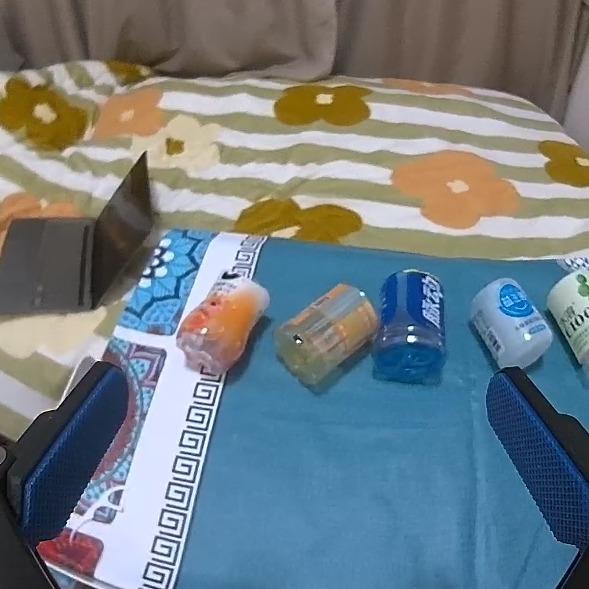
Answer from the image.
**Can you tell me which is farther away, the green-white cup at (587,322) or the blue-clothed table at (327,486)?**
The green-white cup

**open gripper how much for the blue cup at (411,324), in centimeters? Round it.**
About 6 centimeters

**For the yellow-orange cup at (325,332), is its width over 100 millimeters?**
No

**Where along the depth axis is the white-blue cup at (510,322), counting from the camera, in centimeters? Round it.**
About 35 centimeters

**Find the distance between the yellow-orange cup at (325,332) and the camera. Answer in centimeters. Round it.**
About 35 centimeters

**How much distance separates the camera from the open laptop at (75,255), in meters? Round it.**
About 0.77 meters

